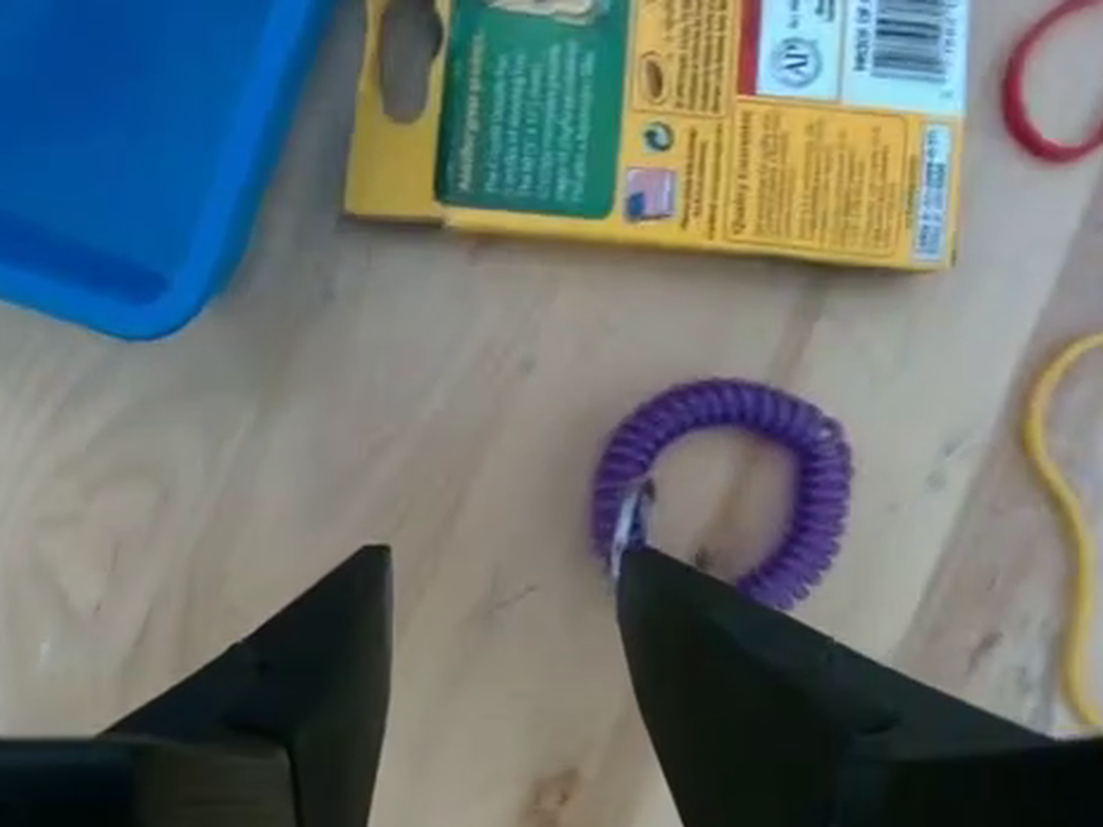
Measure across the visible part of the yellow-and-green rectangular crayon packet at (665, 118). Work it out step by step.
Actual size ~ 11.2 cm
Opposite edges: (355, 98), (961, 137)
Size in pixels = sqrt((961 - 355)**2 + (137 - 98)**2) = 607 px
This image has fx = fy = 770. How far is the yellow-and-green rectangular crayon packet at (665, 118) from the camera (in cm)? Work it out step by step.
Depth = focal length * actual size / size in pixels = 770 * 11.2 / 607 = 14.2 cm
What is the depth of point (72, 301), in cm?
9.2
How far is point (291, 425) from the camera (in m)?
0.15
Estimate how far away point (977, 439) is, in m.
0.15
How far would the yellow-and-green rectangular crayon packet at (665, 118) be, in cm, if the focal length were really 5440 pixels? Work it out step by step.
Depth = focal length * actual size / size in pixels = 5440 * 11.2 / 607 = 100.4 cm
